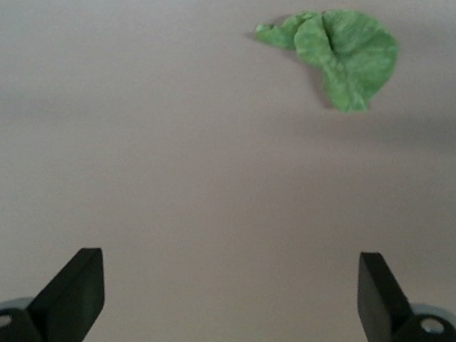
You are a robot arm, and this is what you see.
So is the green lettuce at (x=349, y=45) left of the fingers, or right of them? I'm going with right.
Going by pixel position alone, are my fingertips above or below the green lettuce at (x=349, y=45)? The fingertips appear below the green lettuce at (x=349, y=45) in the image.
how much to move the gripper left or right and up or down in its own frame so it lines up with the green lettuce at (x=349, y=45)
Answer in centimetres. It's 10.1 cm to the right and 10.2 cm up.
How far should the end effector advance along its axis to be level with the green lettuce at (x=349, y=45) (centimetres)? About 28.5 cm, forward only.
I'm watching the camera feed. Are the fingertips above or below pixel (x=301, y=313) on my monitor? The fingertips appear above pixel (x=301, y=313) in the camera image.
